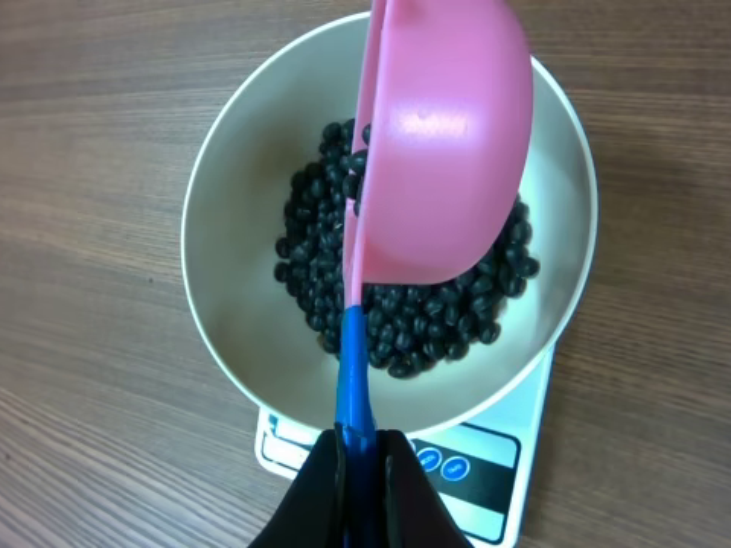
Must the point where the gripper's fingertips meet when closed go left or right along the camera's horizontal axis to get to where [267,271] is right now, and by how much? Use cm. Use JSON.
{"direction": "left", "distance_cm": 5.1}

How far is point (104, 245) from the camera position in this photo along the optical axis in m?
0.380

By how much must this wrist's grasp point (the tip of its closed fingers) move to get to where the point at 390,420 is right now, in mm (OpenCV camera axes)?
(10, 22, 96)

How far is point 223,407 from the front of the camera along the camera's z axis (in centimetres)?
32.4

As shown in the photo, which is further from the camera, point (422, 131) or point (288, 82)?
point (288, 82)

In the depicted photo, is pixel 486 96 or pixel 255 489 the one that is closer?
pixel 486 96

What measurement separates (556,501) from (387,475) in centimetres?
21.3

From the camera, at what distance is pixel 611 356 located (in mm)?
244

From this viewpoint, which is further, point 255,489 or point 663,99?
point 255,489

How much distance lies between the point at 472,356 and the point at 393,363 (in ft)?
0.122

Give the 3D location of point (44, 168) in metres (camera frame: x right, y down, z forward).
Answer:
(-0.273, -0.090, 0.416)

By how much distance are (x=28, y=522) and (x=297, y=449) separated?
262 millimetres

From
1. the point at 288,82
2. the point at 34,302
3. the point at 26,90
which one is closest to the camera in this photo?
the point at 288,82

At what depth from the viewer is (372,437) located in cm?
8.1

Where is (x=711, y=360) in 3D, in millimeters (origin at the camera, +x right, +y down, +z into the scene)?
(161, 40, 228)

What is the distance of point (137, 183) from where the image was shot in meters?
0.375

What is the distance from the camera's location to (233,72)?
13.85 inches

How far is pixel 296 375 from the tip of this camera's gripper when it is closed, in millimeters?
134

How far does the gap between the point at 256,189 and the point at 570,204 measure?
0.481 feet

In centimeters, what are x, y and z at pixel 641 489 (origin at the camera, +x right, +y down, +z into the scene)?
(13.1, 10.3, 23.3)

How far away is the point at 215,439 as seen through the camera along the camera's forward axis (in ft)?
1.062

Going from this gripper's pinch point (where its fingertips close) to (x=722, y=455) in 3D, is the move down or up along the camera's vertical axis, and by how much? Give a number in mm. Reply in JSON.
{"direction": "down", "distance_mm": 48}

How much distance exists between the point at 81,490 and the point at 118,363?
100 millimetres

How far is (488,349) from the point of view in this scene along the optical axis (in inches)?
8.67

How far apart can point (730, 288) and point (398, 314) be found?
0.155m

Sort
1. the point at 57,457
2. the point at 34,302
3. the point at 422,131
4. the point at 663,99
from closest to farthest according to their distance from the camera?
the point at 422,131 < the point at 663,99 < the point at 57,457 < the point at 34,302

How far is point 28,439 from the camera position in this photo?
1.280ft
